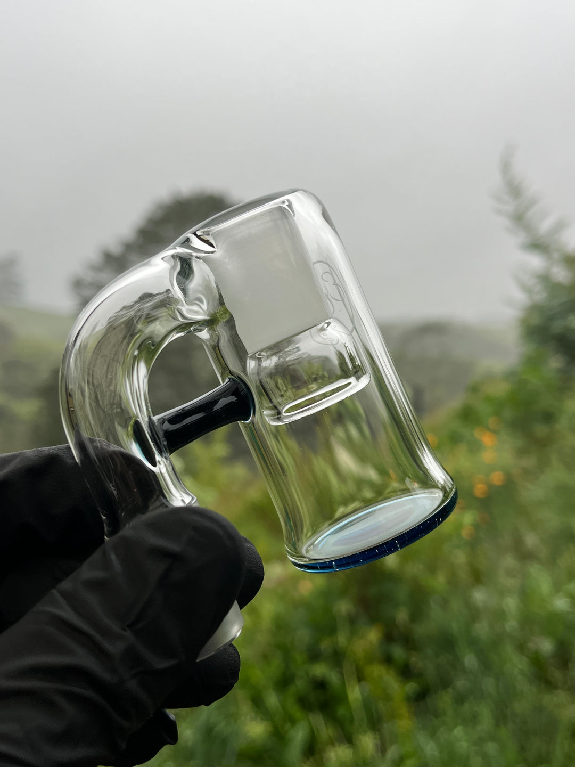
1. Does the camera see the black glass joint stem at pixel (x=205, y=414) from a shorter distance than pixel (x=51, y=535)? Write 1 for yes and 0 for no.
1
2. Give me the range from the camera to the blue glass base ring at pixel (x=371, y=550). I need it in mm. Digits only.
152
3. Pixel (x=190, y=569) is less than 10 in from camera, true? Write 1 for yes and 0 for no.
1
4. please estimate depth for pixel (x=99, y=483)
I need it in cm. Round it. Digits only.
15
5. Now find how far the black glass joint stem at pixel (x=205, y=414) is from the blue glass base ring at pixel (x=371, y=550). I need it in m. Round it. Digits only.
0.04
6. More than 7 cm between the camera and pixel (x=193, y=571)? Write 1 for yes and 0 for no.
1
